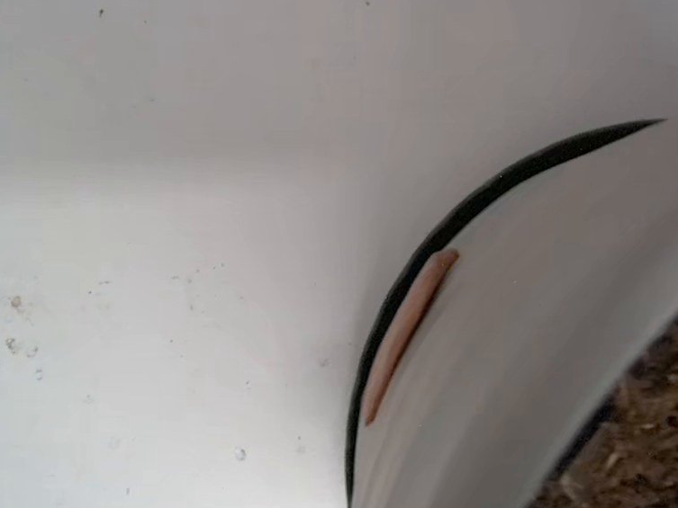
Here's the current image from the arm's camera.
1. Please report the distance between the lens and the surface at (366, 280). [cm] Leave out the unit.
22.5
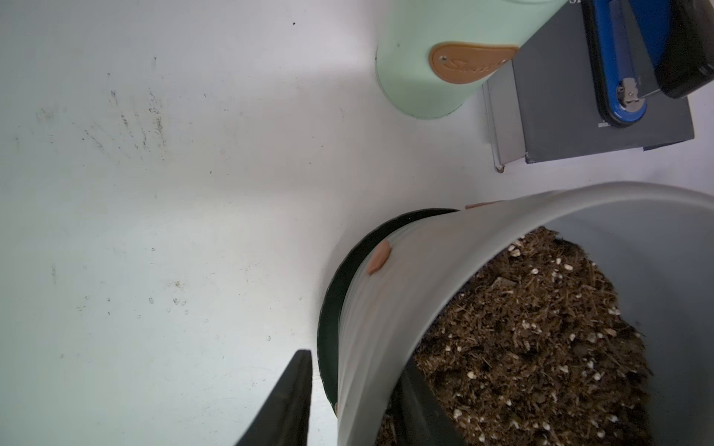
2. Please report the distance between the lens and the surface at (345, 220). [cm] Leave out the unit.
24.6
